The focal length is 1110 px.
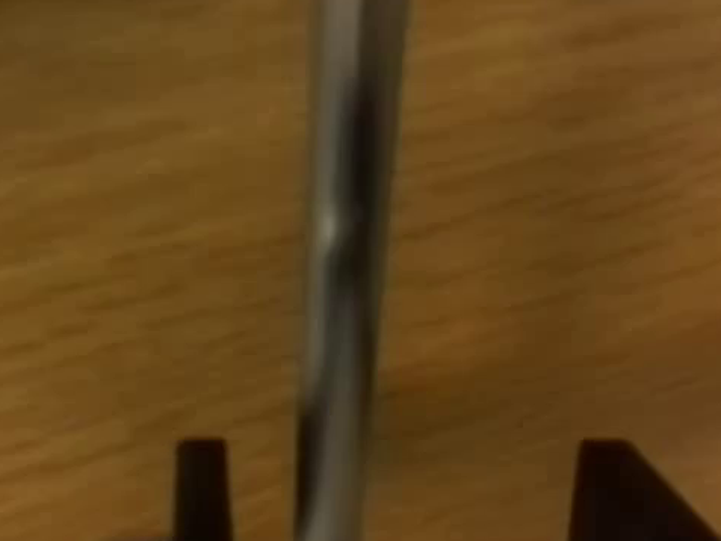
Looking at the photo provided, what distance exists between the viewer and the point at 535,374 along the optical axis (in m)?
0.19

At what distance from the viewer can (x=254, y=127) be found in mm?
144

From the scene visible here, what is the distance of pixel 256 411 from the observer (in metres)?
0.16

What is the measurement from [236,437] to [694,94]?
8.5 cm

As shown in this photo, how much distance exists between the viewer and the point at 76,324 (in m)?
0.14

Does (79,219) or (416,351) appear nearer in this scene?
(79,219)

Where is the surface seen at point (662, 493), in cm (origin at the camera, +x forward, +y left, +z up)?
(14.9, -3.9, -2.9)

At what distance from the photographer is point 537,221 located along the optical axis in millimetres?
173

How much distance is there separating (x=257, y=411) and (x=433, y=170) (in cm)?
4.3

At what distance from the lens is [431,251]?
6.51 inches

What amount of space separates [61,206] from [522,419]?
90 mm

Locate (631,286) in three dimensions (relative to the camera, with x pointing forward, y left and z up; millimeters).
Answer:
(189, -43, -3)

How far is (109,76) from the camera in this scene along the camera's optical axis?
13.1cm

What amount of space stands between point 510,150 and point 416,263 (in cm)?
2.0

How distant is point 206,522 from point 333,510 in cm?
1.8

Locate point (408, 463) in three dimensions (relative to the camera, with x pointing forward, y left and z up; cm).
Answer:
(18.0, -0.8, -3.1)

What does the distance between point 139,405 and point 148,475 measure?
0.01m

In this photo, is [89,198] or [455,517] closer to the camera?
[89,198]

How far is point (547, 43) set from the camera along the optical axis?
161 millimetres

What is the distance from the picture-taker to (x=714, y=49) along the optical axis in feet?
0.58
